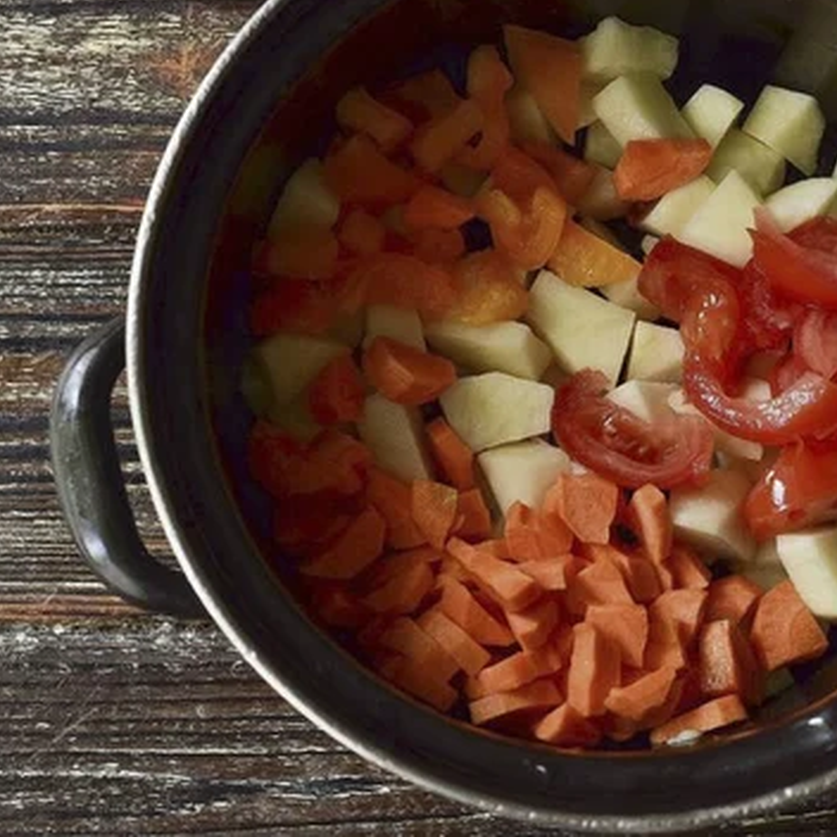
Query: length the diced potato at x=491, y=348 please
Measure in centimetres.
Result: 3.4
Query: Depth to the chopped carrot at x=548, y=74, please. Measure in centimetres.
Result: 69.0
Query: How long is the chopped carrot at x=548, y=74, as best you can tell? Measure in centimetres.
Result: 3.2
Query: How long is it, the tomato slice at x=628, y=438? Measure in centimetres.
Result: 4.5
